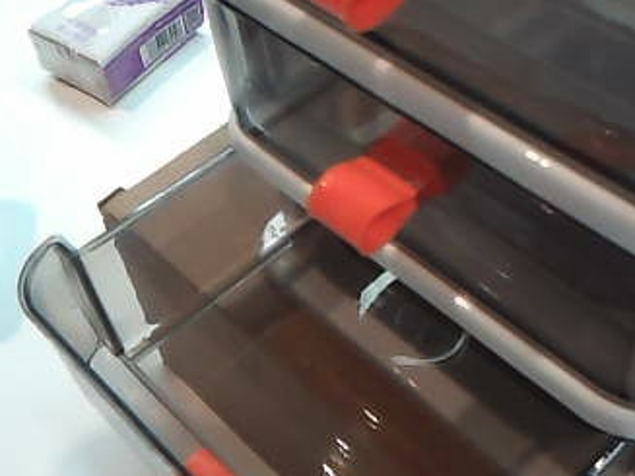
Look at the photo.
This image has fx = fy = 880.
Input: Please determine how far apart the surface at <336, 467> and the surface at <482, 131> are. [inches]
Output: 4
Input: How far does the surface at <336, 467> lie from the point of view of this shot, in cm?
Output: 22
